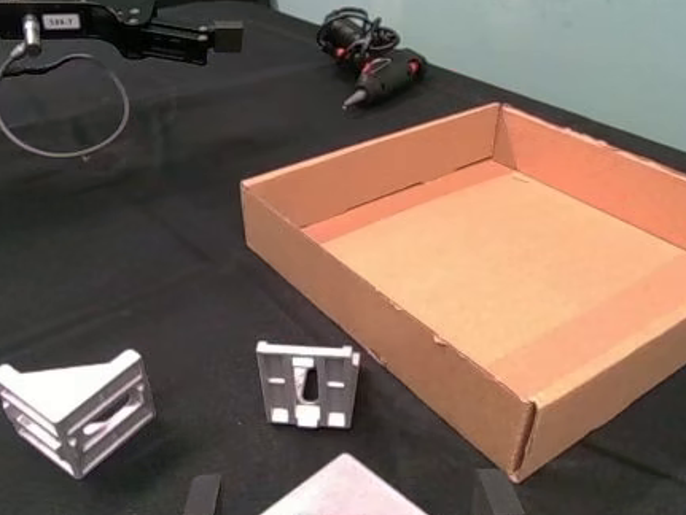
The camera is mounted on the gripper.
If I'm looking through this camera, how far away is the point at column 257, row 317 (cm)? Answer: ~30.7 cm
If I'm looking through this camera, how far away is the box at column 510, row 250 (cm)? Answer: ~36.0 cm
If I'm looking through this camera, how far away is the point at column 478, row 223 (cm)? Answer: ~38.5 cm
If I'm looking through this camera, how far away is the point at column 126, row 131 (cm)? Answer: ~49.6 cm
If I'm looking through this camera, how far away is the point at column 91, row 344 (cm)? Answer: ~28.8 cm
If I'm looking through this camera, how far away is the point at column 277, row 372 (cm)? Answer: ~23.3 cm
